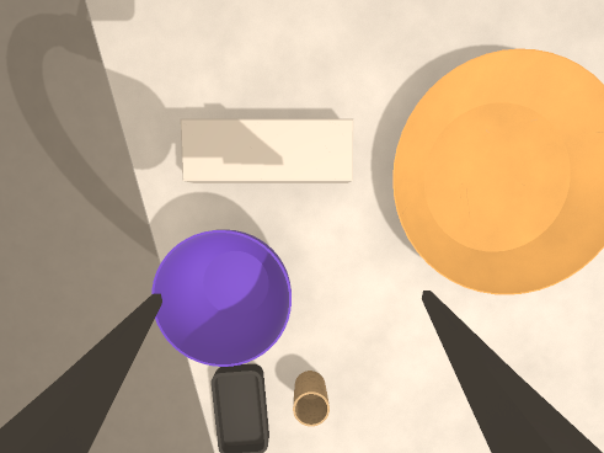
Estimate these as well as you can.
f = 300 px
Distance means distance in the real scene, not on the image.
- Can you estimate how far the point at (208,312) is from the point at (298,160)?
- approximately 155 mm
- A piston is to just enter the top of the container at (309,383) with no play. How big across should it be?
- approximately 27 mm
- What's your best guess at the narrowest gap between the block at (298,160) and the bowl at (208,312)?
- approximately 40 mm
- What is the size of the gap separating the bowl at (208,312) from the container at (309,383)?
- approximately 56 mm
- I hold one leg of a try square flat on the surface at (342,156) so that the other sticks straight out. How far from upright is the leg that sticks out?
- approximately 0°
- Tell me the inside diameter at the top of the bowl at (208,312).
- approximately 101 mm
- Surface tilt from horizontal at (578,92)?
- approximately 33°
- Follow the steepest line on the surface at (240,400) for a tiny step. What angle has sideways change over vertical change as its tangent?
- approximately 90°
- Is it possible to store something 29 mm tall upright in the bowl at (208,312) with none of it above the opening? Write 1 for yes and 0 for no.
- 1
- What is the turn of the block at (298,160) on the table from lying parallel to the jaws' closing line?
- approximately 0°
